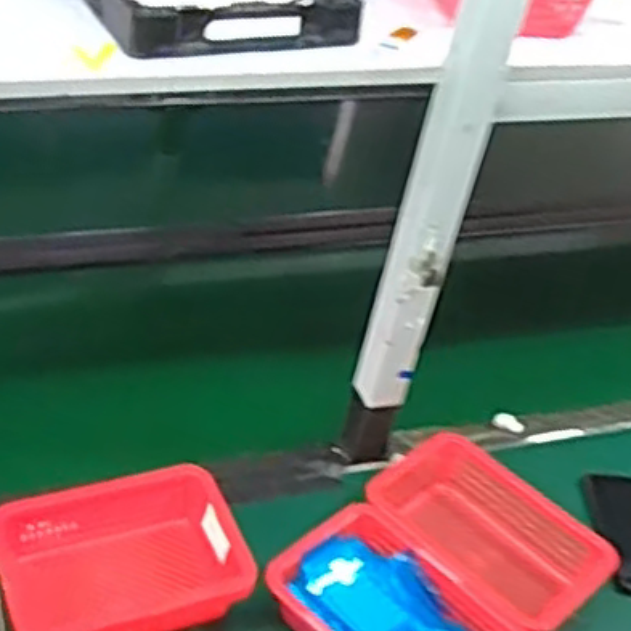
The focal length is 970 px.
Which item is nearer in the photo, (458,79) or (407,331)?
(458,79)

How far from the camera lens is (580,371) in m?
1.622

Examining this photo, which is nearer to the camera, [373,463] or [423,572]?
[423,572]

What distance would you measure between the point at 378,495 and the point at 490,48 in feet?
1.468

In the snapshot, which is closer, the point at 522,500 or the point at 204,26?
the point at 204,26

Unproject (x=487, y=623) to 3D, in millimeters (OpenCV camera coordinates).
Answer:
(157, 284, 907)

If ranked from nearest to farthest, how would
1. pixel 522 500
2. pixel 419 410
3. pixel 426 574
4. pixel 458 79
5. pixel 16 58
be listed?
1. pixel 16 58
2. pixel 458 79
3. pixel 426 574
4. pixel 522 500
5. pixel 419 410

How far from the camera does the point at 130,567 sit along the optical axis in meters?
0.902

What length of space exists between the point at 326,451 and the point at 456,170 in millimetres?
370

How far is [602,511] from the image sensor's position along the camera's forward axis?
1111 millimetres

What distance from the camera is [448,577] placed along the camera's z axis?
3.045 feet

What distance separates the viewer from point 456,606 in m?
0.919

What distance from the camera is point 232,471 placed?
1.077 meters

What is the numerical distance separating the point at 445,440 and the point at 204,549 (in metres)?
0.304

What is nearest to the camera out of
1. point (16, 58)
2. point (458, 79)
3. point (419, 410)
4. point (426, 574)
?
point (16, 58)

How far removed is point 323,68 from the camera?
2.762 feet

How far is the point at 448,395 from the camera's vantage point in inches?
64.39

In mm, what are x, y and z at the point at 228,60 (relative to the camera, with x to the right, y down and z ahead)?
(-73, -212, 809)

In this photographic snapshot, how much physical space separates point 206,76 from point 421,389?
36.68 inches

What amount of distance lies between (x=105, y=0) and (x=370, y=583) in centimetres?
58.1

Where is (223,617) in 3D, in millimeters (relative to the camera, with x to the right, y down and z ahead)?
(-86, 283, 899)

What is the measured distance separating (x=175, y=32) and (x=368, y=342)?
383 mm

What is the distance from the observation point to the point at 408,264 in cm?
93.1
